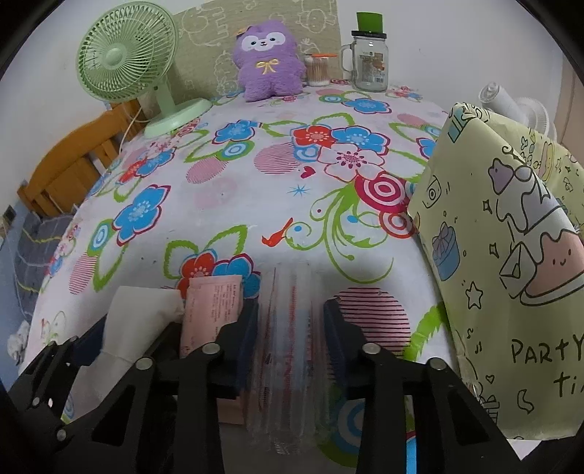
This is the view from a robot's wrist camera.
the pink packet observed depth: 0.121 m
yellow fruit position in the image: yellow fruit not found
depth to the point at 452,304: 0.098 m
